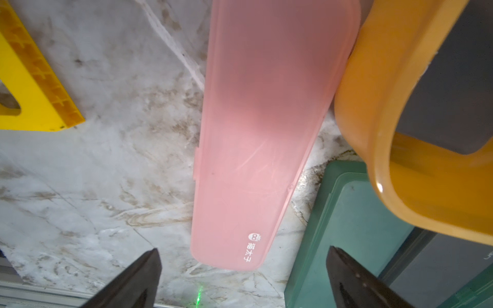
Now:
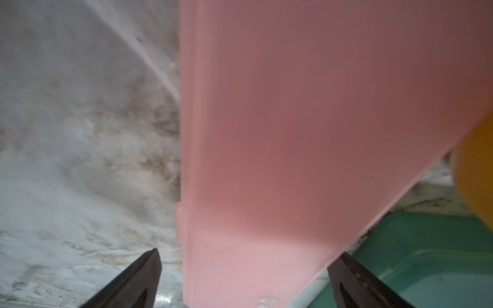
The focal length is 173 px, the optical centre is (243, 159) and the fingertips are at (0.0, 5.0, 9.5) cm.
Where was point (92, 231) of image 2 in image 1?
[126, 188]
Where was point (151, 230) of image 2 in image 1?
[171, 184]
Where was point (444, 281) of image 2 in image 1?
[355, 190]
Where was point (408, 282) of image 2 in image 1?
[338, 198]
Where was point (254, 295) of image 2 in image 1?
[243, 230]
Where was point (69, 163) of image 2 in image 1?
[127, 128]
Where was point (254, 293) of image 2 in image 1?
[243, 228]
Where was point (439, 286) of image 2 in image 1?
[353, 193]
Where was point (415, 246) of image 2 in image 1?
[339, 174]
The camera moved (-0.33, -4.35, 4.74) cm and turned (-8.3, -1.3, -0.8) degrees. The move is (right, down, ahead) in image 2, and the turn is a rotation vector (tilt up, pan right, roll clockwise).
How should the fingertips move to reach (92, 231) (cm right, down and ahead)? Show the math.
In image 1: (126, 188)
Lens distortion: small
With the camera's turn undone = (126, 188) rotated by (8.3, 1.3, 0.8) degrees = (133, 161)
Shift in y = 161 - 231 = -70 px
Pixels from centre = 161 - 159 = 2 px
Depth = (focal length * move down - pixels from centre * move ahead) / shift = (173 * (-4.35) - 2 * 4.74) / (-70) = (-752.55 - 9.48) / (-70) = -762.03 / (-70) = 10.9 cm
Right of the camera ≈ -9.6 cm
Down from the camera ≈ 4.2 cm
Offset = (right, down, depth) - fingertips = (-9.6, 4.2, 10.9) - (0.0, 5.0, 9.5) = (-9.6, -0.8, 1.4) cm
Is that point where the fingertips would close? no
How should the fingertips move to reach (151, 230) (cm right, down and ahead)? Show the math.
In image 1: (171, 184)
Lens distortion: small
With the camera's turn undone = (171, 184) rotated by (8.3, 1.3, 0.8) degrees = (176, 158)
Shift in y = 158 - 230 = -72 px
Pixels from centre = 158 - 159 = -1 px
Depth = (focal length * move down - pixels from centre * move ahead) / shift = (173 * (-4.35) - (-1) * 4.74) / (-72) = (-752.55 - (-4.74)) / (-72) = -747.81 / (-72) = 10.4 cm
Right of the camera ≈ -5.5 cm
Down from the camera ≈ 4.0 cm
Offset = (right, down, depth) - fingertips = (-5.5, 4.0, 10.4) - (0.0, 5.0, 9.5) = (-5.5, -1.0, 0.9) cm
Is that point where the fingertips would close? no
